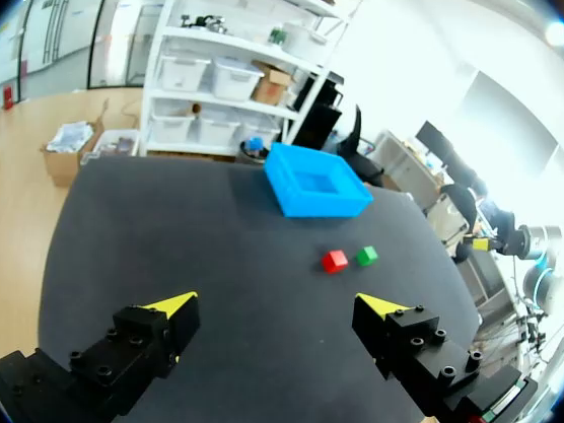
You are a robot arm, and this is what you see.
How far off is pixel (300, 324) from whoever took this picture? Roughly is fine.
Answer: 28 centimeters
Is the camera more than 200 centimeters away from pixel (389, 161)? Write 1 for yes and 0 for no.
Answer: 1
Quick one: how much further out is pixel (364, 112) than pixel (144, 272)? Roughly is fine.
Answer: 203 centimeters
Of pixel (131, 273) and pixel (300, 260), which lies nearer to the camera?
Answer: Pixel (131, 273)
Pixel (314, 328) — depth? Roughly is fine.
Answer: 28 centimeters
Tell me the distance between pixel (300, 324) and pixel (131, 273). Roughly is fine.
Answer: 25 centimeters
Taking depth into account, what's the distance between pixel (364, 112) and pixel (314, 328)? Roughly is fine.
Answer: 259 centimeters
